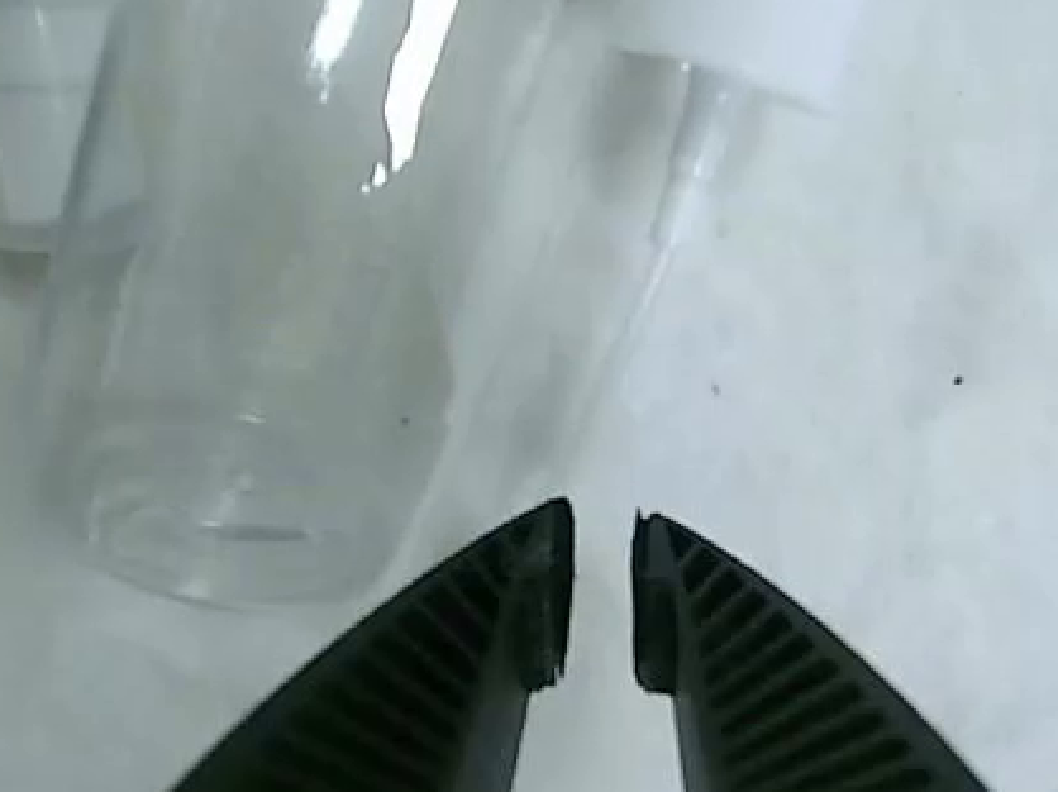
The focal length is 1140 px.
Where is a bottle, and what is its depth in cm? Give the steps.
Position in the image: (332, 31)
Edges: (83, 140), (486, 231)
Span in pixels = sqrt((486 - 83)**2 + (231 - 140)**2) = 413 px
Real span ~ 4.9 cm
Distance from the camera = focal length * real span / span in pixels = 1140 * 4.9 / 413 = 13.5 cm
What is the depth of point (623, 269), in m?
0.148
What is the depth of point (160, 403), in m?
0.151
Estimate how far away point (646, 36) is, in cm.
12.5
